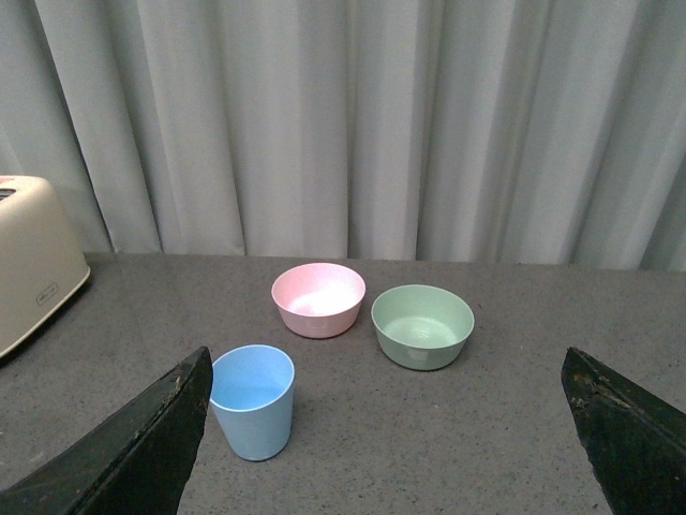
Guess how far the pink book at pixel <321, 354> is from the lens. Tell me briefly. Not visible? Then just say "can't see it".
can't see it
How far back from the lens is the pale pleated curtain at pixel <354, 128>? Use a full sentence. Not visible? Then just say "can't see it".
In camera coordinates, the pale pleated curtain at pixel <354, 128> has a depth of 24.8in.
